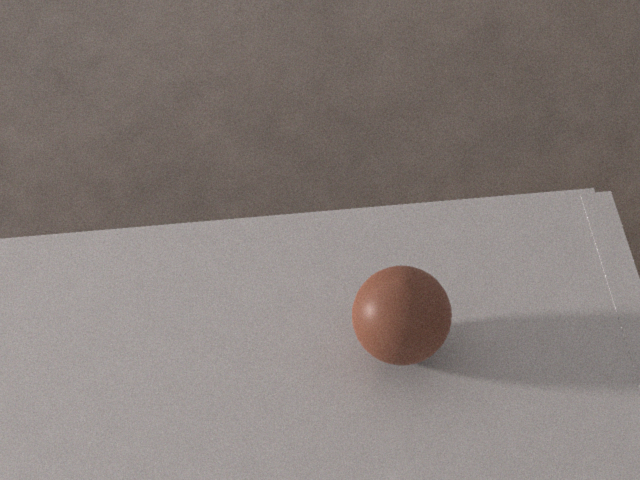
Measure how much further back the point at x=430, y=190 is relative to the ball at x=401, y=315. Close to 71.5 cm.
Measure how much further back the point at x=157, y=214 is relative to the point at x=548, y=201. Close to 52.2 cm.
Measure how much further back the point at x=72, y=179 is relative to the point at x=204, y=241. Close to 47.9 cm.
